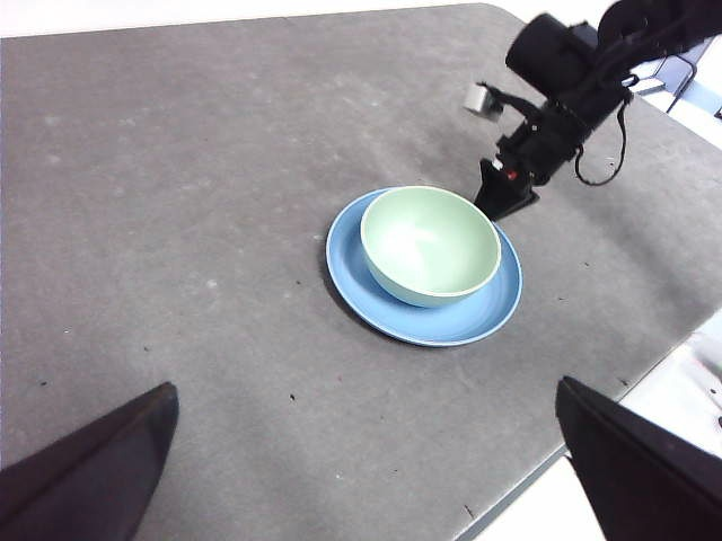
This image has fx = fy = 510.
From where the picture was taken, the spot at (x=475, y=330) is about 0.483 meters away.
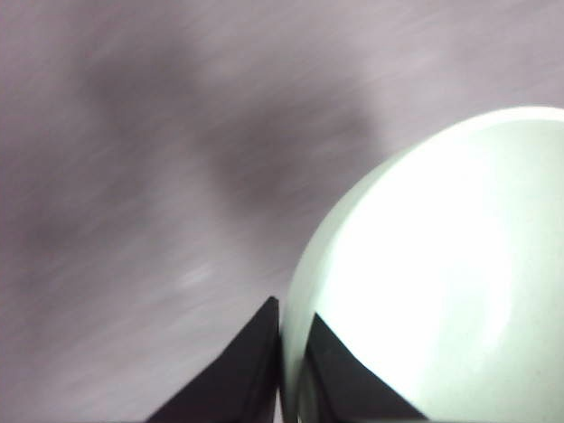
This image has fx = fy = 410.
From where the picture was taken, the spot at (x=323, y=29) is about 0.324 meters away.
